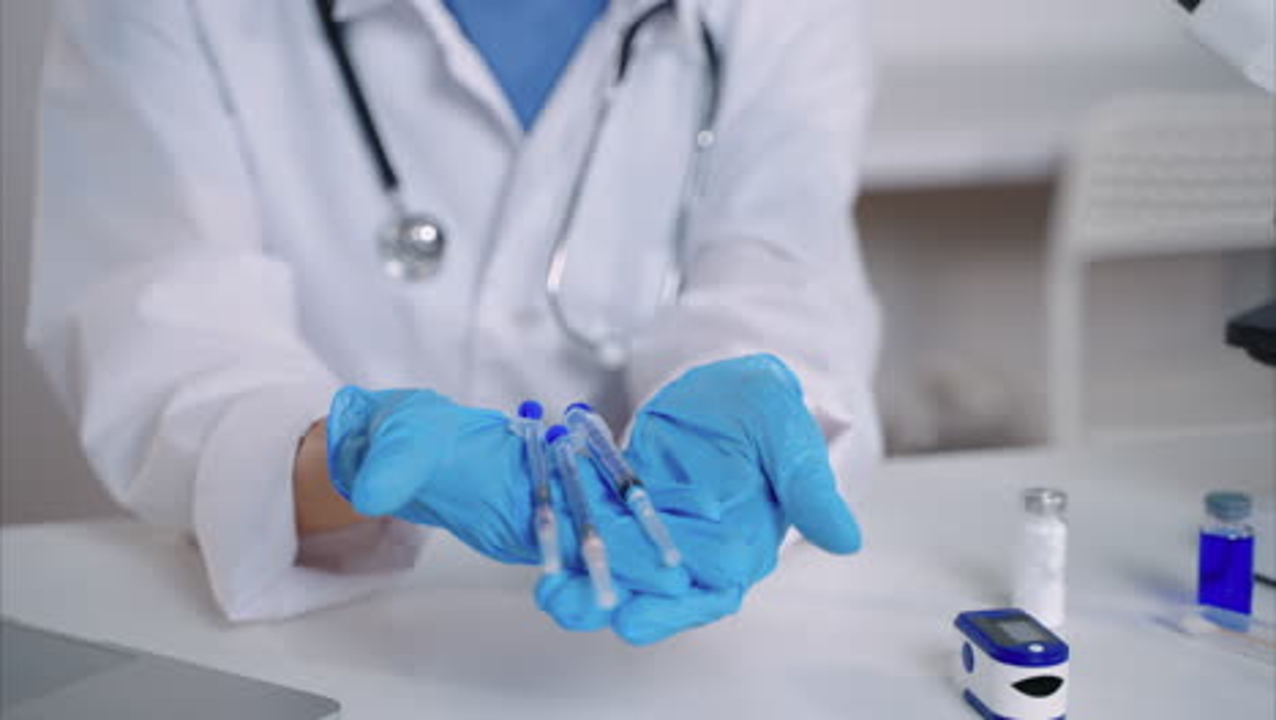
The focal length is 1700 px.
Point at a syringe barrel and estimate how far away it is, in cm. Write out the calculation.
Pixel: (571, 478)
Edge pixels: (552, 432), (584, 525)
Apparent size = sqrt((584 - 552)^2 + (525 - 432)^2) = 98 px
Real size ≈ 4.5 cm
Distance = focal length * real size / apparent size = 1700 * 4.5 / 98 = 78.1 cm
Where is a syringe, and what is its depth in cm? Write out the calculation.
Pixel: (582, 516)
Edge pixels: (554, 426), (609, 609)
Apparent size = sqrt((609 - 554)^2 + (609 - 426)^2) = 191 px
Real size ≈ 8.3 cm
Distance = focal length * real size / apparent size = 1700 * 8.3 / 191 = 73.9 cm
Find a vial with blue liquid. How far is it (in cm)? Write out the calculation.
Pixel: (1225, 555)
Edge pixels: (1225, 492), (1225, 609)
Apparent size = 609 - 492 = 117 px
Real size ≈ 6.0 cm
Distance = focal length * real size / apparent size = 1700 * 6.0 / 117 = 87.2 cm
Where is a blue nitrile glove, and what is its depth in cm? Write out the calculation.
Pixel: (723, 492)
Edge pixels: (631, 642), (794, 377)
Apparent size = sqrt((794 - 631)^2 + (642 - 377)^2) = 311 px
Real size ≈ 14.3 cm
Distance = focal length * real size / apparent size = 1700 * 14.3 / 311 = 78.2 cm
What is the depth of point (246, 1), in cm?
109.2
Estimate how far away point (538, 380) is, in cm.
112.1
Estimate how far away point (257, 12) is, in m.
1.10
